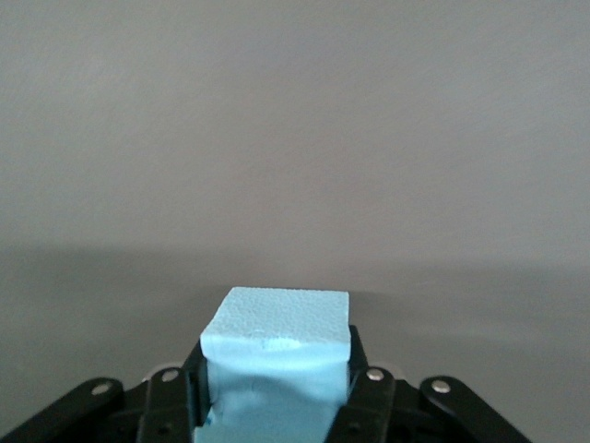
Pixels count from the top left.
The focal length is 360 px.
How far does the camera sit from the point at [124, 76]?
19.5 centimeters from the camera.
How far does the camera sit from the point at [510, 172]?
20.2 centimeters from the camera.
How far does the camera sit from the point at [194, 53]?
19.4 centimeters from the camera.
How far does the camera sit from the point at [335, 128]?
19.9 centimeters from the camera.
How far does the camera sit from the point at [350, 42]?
19.3 centimeters from the camera.
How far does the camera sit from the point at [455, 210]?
20.5 centimeters from the camera.
